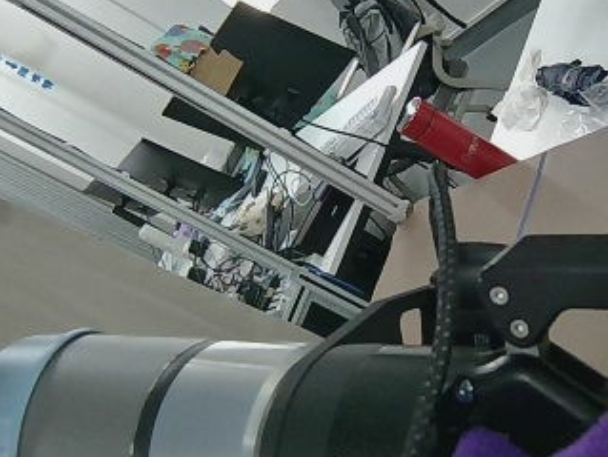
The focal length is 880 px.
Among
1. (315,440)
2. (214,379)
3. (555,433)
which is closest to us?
(555,433)

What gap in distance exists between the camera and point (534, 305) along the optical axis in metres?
0.24

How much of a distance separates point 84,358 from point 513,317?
16.8 centimetres

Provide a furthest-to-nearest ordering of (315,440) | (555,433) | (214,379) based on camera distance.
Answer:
(214,379) → (315,440) → (555,433)

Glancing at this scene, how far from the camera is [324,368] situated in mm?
277

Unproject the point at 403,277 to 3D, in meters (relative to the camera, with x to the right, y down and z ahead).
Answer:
(0.159, 0.079, 1.413)

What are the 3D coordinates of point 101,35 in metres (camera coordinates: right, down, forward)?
(-0.303, -0.294, 1.388)

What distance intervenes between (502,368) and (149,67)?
1.24 metres

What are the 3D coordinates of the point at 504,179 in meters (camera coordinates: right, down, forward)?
(0.287, -0.070, 1.244)

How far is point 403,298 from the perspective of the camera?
31.7 centimetres

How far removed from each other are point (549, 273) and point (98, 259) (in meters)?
1.65

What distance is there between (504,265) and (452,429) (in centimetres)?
4.7

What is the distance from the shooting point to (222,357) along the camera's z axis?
310mm

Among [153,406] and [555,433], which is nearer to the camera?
[555,433]

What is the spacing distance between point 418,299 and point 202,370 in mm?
79

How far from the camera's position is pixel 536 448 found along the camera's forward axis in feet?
0.74

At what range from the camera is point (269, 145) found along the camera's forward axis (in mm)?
1472

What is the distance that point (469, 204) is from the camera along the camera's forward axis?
4.305 feet

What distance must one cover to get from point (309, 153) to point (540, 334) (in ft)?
4.09

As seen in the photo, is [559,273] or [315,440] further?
[315,440]

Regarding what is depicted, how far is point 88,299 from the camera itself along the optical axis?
1775 mm

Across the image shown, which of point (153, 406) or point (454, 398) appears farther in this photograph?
point (153, 406)

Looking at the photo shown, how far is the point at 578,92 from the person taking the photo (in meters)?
1.31
